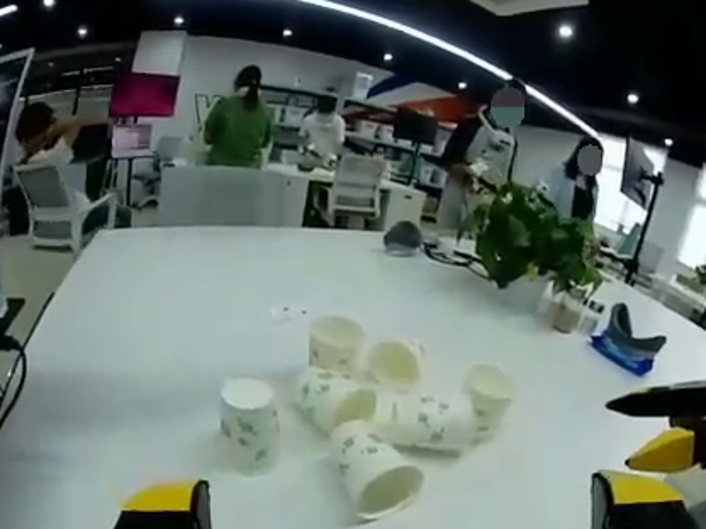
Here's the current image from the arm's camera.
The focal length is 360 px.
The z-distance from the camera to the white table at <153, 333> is 50.8 cm.
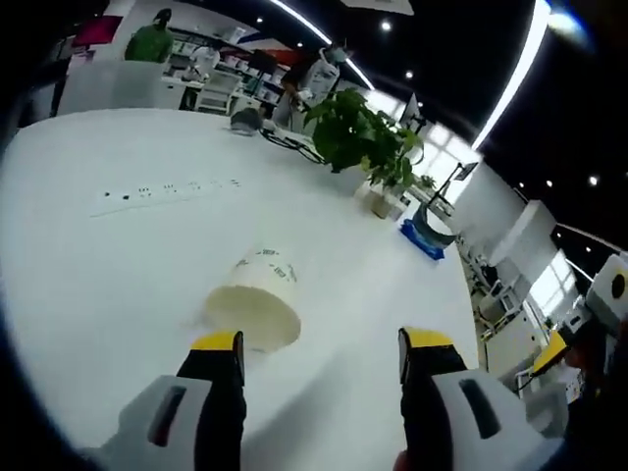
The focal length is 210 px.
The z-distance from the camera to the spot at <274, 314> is 13.4 cm.
